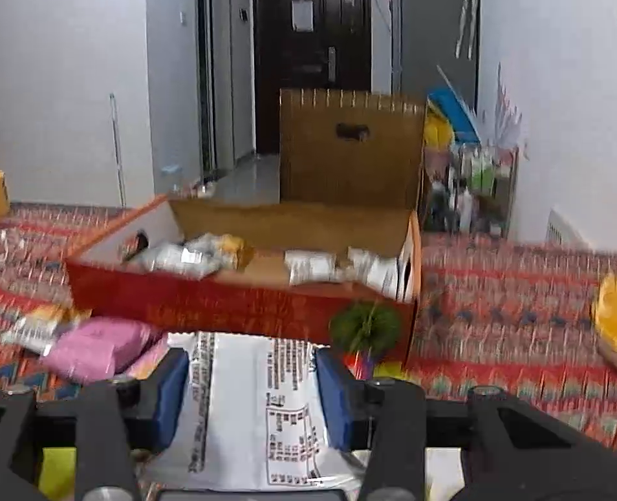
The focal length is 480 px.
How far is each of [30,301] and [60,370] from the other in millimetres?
162

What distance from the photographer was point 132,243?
53.3 centimetres

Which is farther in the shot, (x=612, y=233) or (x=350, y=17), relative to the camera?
(x=350, y=17)

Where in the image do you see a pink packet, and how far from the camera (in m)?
[102, 349], 0.354 m

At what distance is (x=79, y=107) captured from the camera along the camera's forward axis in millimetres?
2773

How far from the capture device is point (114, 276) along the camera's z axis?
408mm

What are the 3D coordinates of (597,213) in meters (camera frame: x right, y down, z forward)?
(0.768, -0.095, 1.101)

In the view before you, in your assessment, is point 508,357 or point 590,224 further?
point 590,224

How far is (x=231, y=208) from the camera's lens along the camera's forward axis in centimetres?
61.1

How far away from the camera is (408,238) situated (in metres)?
0.539

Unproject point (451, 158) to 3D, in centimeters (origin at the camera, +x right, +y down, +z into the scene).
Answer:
(67.7, -42.6, 217.2)

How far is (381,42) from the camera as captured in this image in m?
4.438

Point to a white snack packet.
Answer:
[251, 414]

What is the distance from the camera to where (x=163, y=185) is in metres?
3.046

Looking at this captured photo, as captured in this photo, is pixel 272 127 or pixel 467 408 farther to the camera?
pixel 272 127

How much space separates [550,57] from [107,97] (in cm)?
249.5

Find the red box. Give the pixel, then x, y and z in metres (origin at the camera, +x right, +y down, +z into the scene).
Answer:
(238, 304), at (-0.058, 0.045, 0.395)

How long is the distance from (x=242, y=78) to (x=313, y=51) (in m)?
0.774

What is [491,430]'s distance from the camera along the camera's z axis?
7.8 centimetres

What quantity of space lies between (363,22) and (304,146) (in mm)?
3737
